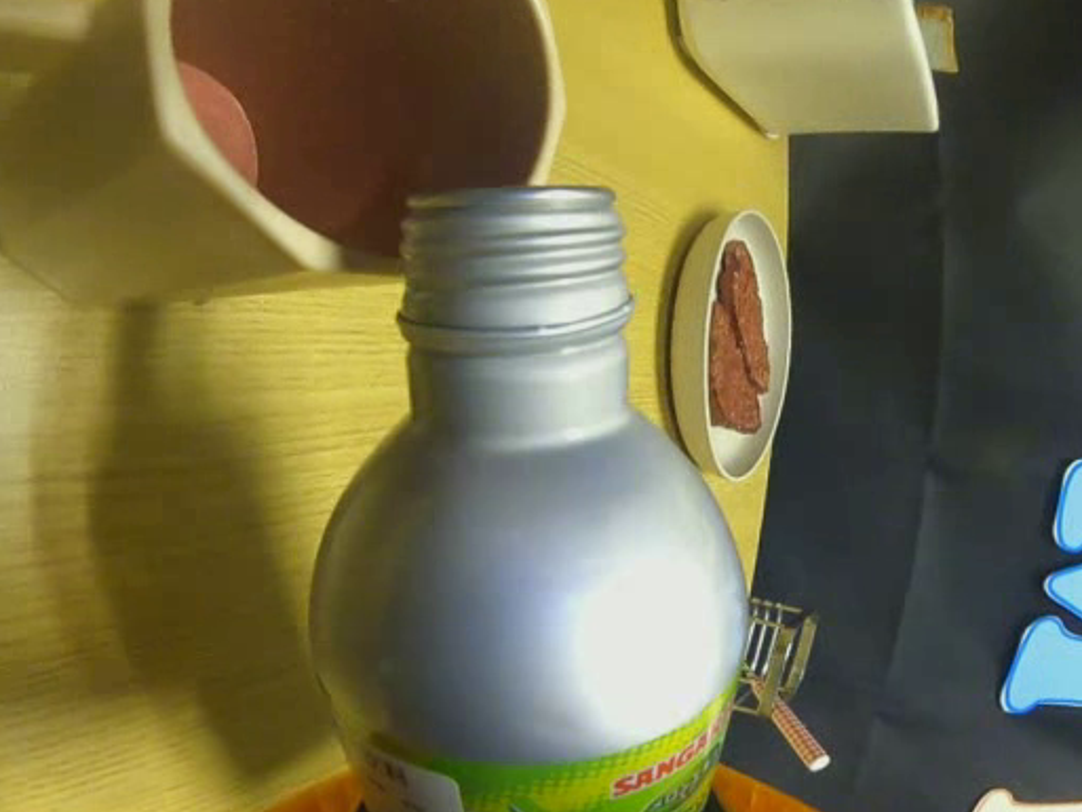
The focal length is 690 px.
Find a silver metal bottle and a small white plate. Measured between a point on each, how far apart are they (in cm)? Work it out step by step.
Silver metal bottle: at (528, 593), depth ≈ 7.6 cm
Small white plate: at (688, 382), depth ≈ 40.4 cm
Difference in the image plane ≈ 12.7 cm
Depth difference = 40.4 − 7.6 = 32.8 cm
Straight-line distance = √(difference in the image plane² + depth difference²) = √(12.7² + 32.8²) = 35.2 cm
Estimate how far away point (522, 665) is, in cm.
7.6
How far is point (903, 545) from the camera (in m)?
0.67
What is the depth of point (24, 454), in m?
0.15
